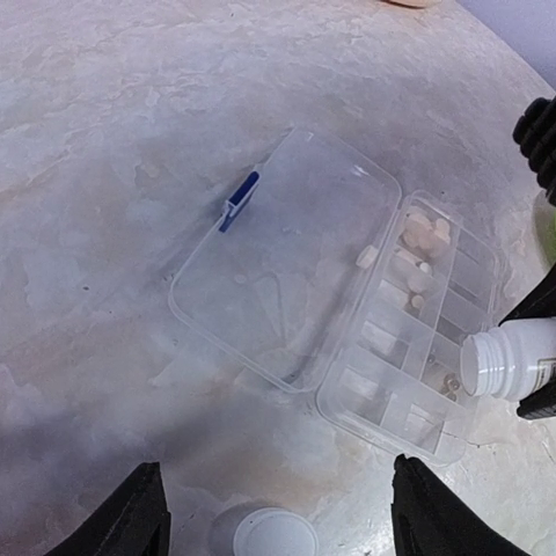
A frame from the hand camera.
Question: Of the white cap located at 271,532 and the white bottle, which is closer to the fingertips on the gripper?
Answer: the white cap

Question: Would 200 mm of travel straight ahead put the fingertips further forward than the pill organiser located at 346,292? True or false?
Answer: true

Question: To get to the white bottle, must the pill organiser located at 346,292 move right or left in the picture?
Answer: right

